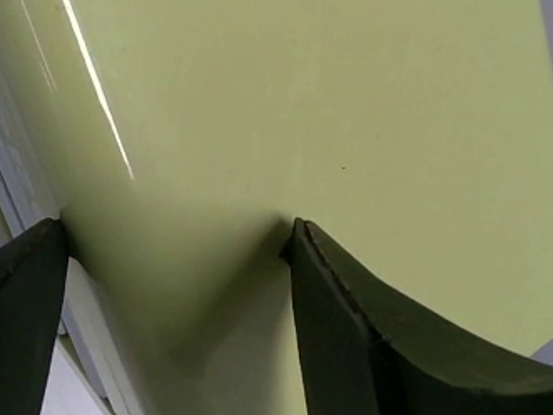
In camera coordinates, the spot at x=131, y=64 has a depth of 0.127 meters.
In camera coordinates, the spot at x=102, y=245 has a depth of 0.135 meters.
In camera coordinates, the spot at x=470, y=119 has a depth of 0.176 meters.
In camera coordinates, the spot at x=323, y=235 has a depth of 0.137 meters.
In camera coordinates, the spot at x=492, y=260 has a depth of 0.188 meters.
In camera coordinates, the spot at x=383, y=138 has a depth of 0.162 meters.
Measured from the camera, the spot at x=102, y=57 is 0.124 meters away.
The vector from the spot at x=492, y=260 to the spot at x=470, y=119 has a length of 0.040 meters.
